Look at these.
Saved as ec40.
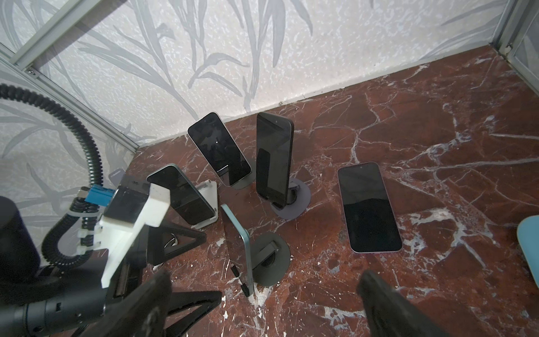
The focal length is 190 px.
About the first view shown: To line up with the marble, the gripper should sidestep right.
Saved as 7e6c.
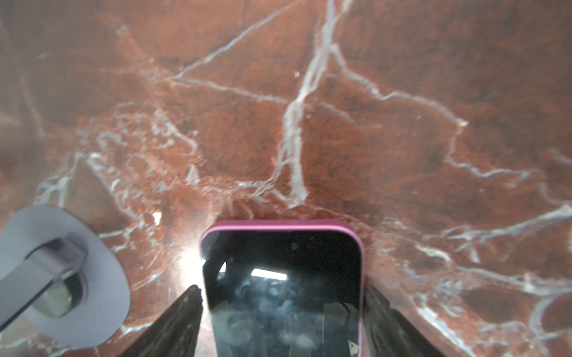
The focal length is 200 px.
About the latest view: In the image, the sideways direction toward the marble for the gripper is right.
